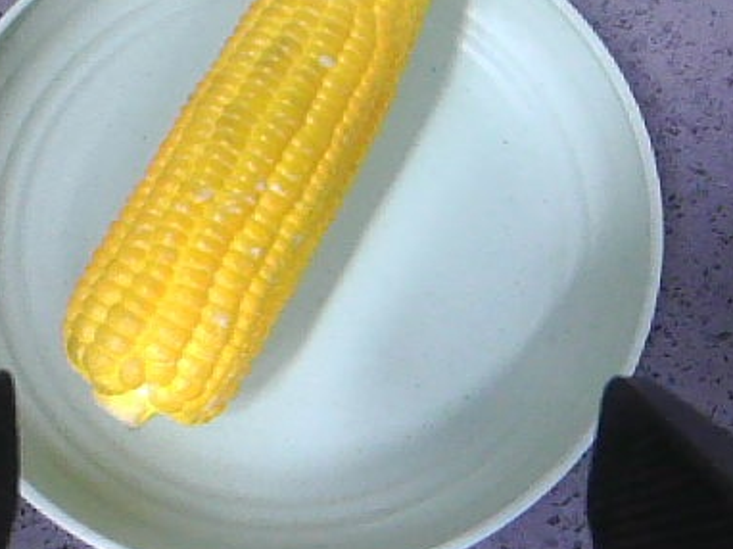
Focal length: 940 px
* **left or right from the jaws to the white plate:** right
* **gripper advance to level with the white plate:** 114mm
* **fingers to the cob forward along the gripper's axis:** 92mm
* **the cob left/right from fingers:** left: 28mm
